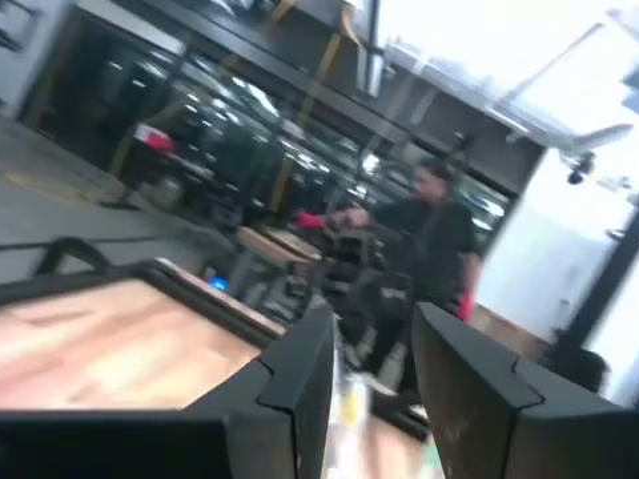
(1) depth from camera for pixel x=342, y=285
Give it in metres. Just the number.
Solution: 0.62
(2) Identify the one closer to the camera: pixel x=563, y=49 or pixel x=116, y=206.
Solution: pixel x=563, y=49
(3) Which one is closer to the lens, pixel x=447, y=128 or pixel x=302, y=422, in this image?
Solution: pixel x=302, y=422
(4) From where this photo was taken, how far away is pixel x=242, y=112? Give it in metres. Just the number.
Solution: 4.86
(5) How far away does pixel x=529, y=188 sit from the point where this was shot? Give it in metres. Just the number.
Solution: 4.83
